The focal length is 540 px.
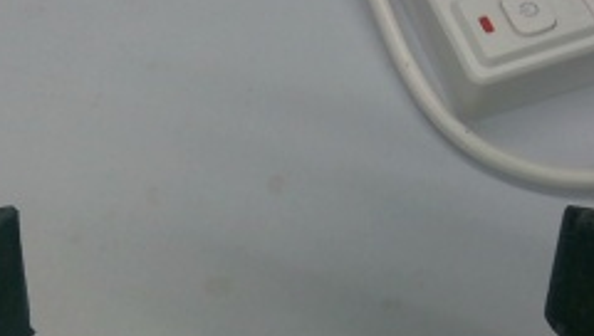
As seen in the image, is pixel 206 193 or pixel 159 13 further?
pixel 159 13

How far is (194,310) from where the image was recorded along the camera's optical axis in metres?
0.18

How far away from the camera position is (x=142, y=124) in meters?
0.22

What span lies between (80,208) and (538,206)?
0.537ft

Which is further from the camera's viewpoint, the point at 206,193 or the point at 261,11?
the point at 261,11

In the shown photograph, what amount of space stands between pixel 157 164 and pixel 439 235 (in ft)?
0.35

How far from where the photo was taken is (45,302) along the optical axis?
0.19 m

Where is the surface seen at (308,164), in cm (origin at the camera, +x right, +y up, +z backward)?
(0.3, 0.1, -20.0)

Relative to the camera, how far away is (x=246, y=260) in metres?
0.19

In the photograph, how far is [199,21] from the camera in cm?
23.5

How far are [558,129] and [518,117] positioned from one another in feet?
0.04

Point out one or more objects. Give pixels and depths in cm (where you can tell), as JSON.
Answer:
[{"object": "white cable", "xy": [496, 156]}, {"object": "push button", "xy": [533, 11], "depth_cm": 18.5}]

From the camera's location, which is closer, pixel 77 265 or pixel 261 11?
pixel 77 265

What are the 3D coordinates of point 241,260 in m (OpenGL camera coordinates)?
(-0.020, -0.033, -0.187)

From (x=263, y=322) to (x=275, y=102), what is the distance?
85 millimetres

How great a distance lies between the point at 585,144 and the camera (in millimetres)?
192

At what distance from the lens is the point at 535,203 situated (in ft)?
0.61

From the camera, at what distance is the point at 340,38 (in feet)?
0.73
